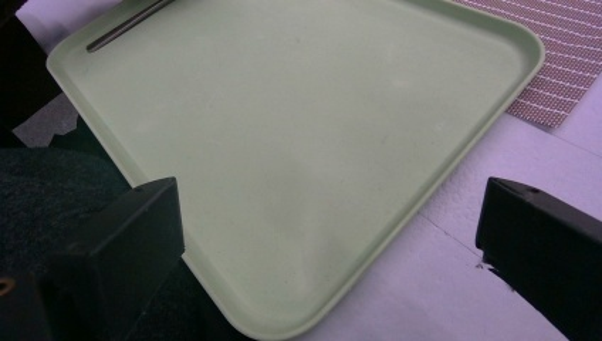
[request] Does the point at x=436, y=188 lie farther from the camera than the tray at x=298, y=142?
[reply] no
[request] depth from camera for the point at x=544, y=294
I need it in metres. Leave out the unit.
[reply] 0.074
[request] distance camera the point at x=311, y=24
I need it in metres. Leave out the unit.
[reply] 0.273
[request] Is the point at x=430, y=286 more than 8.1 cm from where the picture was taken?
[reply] yes
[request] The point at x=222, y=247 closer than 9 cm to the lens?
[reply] no
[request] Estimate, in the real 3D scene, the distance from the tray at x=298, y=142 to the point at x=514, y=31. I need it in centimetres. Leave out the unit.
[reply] 17.0
